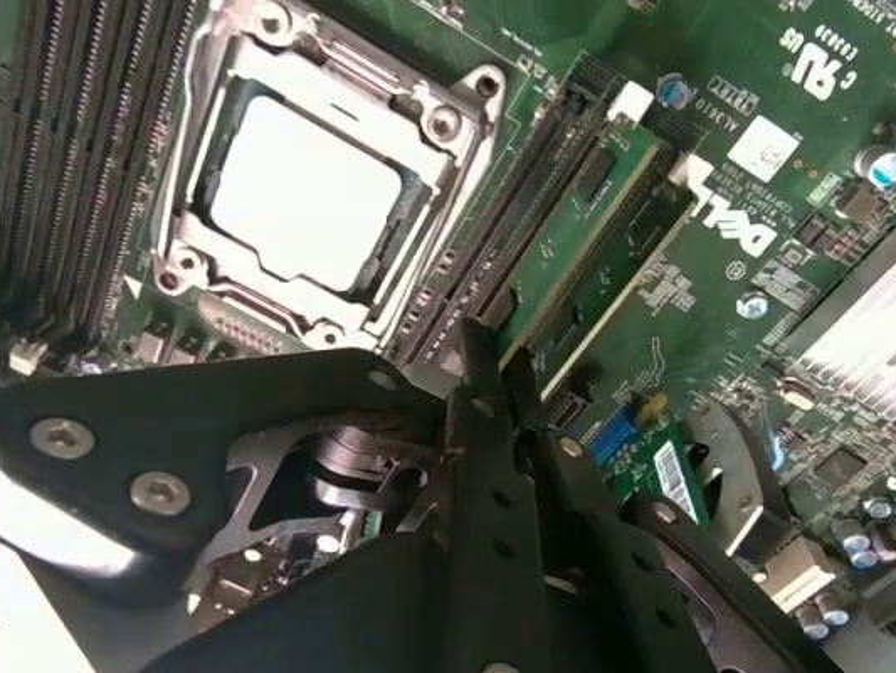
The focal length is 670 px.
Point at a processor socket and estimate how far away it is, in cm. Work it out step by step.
Pixel: (337, 164)
Edge pixels: (282, 331), (376, 48)
Size in the image = sqrt((376 - 282)^2 + (331 - 48)^2) = 298 px
True size: about 8.2 cm
Depth = focal length * true size / size in the image = 670 * 8.2 / 298 = 18.4 cm
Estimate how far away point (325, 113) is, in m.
0.165
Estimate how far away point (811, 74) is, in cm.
15.4
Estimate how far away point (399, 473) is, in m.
0.117
